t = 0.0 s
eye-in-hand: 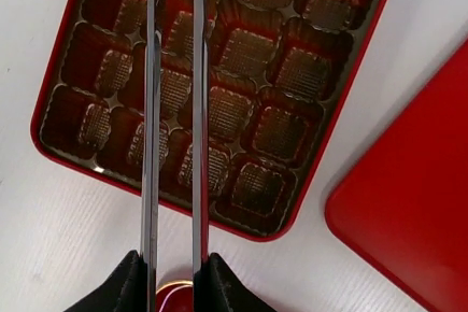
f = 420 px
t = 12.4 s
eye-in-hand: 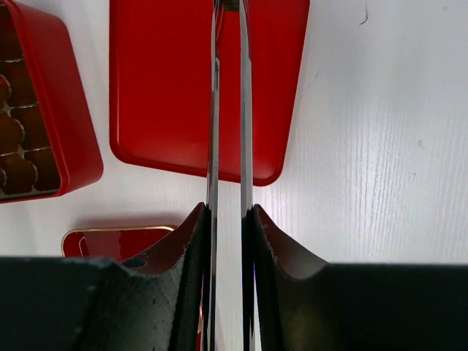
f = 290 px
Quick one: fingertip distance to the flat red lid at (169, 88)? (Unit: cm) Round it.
18 cm
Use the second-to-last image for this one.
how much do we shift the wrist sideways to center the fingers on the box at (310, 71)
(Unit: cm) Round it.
9 cm right
